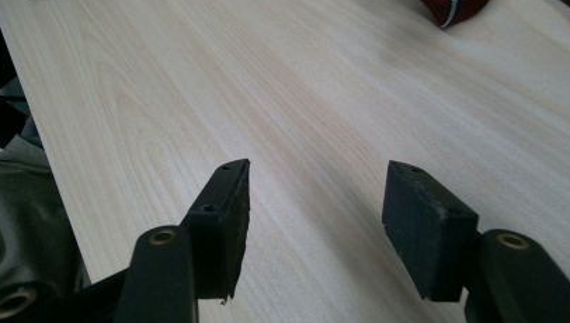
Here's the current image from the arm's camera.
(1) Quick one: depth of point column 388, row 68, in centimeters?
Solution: 15.1 centimeters
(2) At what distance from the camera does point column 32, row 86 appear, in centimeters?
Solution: 25.0 centimeters
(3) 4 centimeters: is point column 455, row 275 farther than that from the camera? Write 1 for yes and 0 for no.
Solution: 1
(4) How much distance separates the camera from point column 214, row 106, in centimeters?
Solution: 18.1 centimeters
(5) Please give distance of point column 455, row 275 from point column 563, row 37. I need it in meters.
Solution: 0.126 meters
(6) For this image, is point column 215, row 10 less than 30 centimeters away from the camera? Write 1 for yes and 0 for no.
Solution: 1
